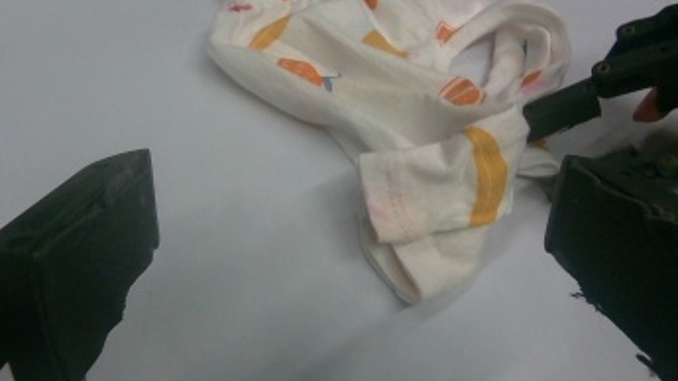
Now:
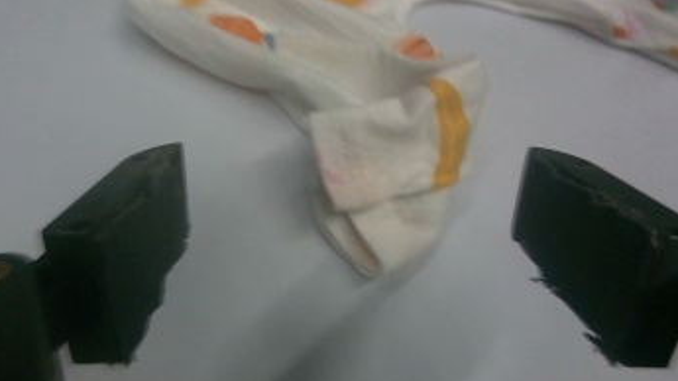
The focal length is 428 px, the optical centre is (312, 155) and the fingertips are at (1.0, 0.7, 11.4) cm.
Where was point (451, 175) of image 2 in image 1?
[487, 214]
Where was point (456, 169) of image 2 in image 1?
[494, 209]
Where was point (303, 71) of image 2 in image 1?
[358, 112]
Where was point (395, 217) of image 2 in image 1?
[434, 250]
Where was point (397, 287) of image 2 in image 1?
[433, 314]
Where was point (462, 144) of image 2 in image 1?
[500, 185]
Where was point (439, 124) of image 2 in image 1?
[476, 168]
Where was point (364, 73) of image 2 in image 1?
[412, 116]
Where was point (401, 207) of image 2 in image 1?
[440, 241]
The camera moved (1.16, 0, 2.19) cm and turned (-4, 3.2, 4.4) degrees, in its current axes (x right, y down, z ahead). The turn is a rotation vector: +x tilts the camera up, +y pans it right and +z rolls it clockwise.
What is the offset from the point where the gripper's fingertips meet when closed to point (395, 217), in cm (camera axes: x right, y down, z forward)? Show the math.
Match in image 1: (434, 250)
Lens distortion: small
With the camera's turn undone = (434, 250) rotated by (4, -3.2, -4.4) degrees = (413, 210)
Disparity in x = 413 - 395 = 18 px
Pixels from centre = 413 - 312 = 101 px
Depth = (focal length × move right - pixels from centre × move ahead) / disparity = (428 × 1.16 - 101 × 2.19) / 18 = (496.48 - 221.19) / 18 = 275.29 / 18 = 15.3 cm
Right of the camera = (x - centre x) × depth / focal length = (395 - 312) × 15.3 / 428 = 3.0 cm
Down from the camera = (y - centre y) × depth / focal length = (217 - 155) × 15.3 / 428 = 2.2 cm
Offset = (right, down, depth) - fingertips = (3.0, 2.2, 15.3) - (1.0, 0.7, 11.4) = (2.0, 1.5, 3.9) cm
Between the fingers? no
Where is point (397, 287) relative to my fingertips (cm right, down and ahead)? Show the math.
Match in image 1: (433, 314)
Lens distortion: small
With the camera's turn undone = (433, 314) rotated by (4, -3.2, -4.4) degrees = (415, 270)
Disparity in x = 415 - 397 = 18 px
Pixels from centre = 415 - 312 = 103 px
Depth = (focal length × move right - pixels from centre × move ahead) / disparity = (428 × 1.16 - 103 × 2.19) / 18 = (496.48 - 225.57) / 18 = 270.91 / 18 = 15.1 cm
Right of the camera = (x - centre x) × depth / focal length = (397 - 312) × 15.1 / 428 = 3.0 cm
Down from the camera = (y - centre y) × depth / focal length = (287 - 155) × 15.1 / 428 = 4.7 cm
Offset = (right, down, depth) - fingertips = (3.0, 4.7, 15.1) - (1.0, 0.7, 11.4) = (2.0, 4.0, 3.7) cm
Between the fingers? no
